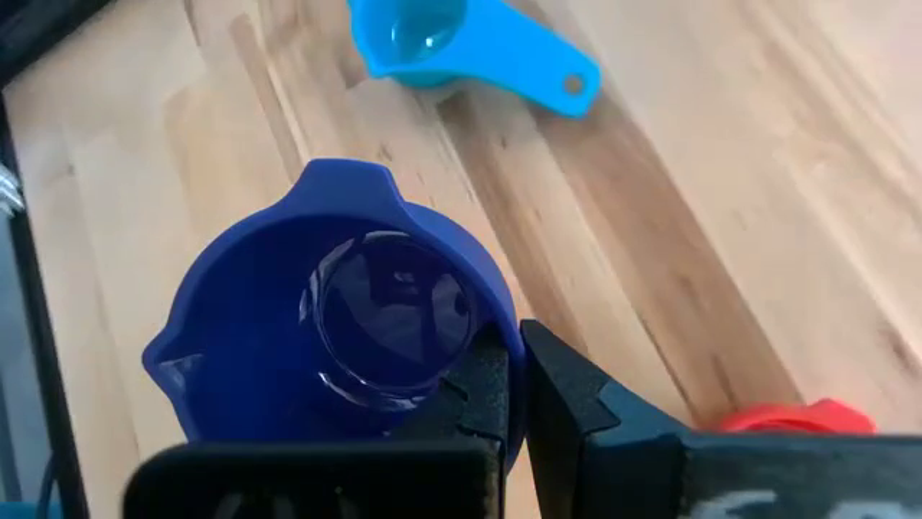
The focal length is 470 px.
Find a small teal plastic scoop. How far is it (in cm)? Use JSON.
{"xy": [529, 67], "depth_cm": 22.0}
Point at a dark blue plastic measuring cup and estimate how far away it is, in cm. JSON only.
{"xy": [340, 294], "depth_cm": 13.2}
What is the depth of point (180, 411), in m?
0.101
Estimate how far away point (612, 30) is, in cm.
23.9
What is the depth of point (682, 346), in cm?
21.1
